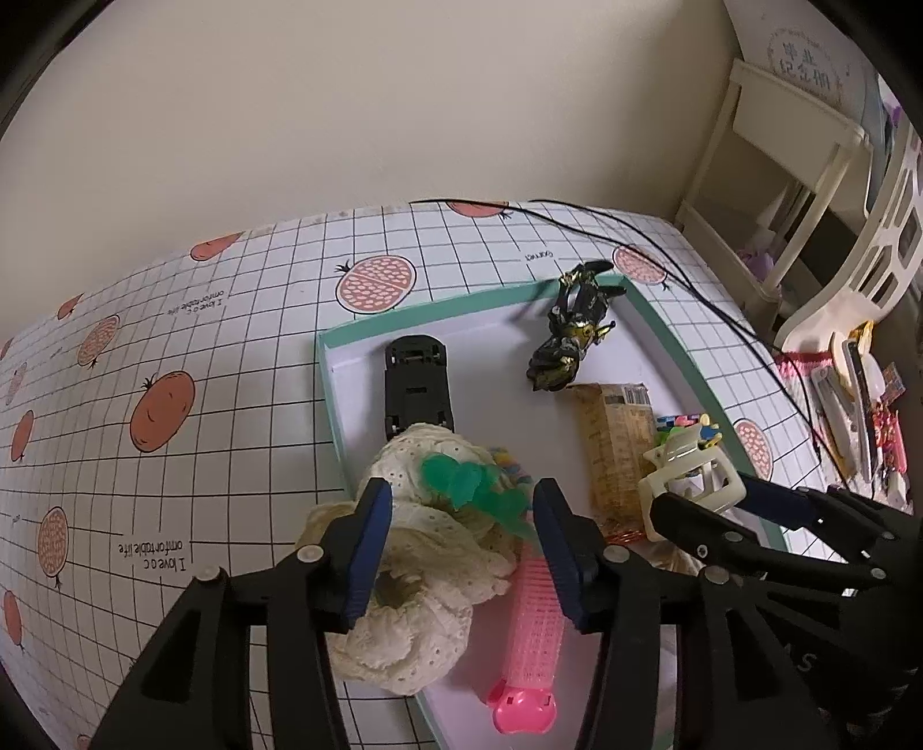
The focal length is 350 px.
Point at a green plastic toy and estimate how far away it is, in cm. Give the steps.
Location: (462, 485)
Edge pixels: (472, 508), (493, 460)
Apparent size = sqrt((493 - 472)^2 + (508 - 460)^2) = 52 px
Physical size ≈ 2.2 cm
Distance from the camera = focal length * physical size / apparent size = 350 * 2.2 / 52 = 14.8 cm
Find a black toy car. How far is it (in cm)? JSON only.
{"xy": [417, 381], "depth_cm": 18.6}
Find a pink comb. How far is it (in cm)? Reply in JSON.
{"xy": [534, 612], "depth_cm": 12.4}
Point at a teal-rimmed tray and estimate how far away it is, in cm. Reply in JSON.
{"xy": [462, 306], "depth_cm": 22.3}
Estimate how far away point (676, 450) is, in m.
0.147
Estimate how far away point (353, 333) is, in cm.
20.4
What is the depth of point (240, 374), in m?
0.213
